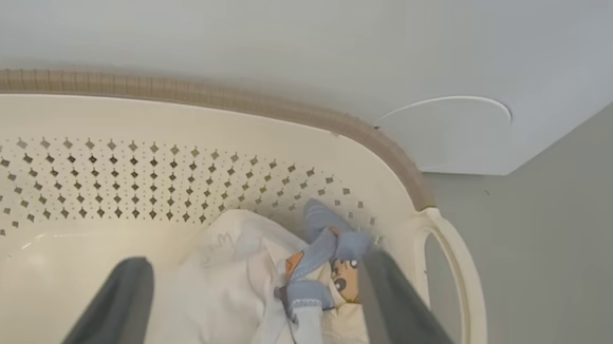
How much distance separates the camera from point column 202, row 194? Reply in plain English. Around 35.7 cm.
What distance is point column 75, row 180 from the camera at? Reply in plain English. It's about 32.9 cm away.
Point column 608, row 44 further away than point column 568, row 205? nope
Which one is less deep in the scene, point column 1, row 45 or point column 210, row 96? Reply in plain English. Going with point column 1, row 45.
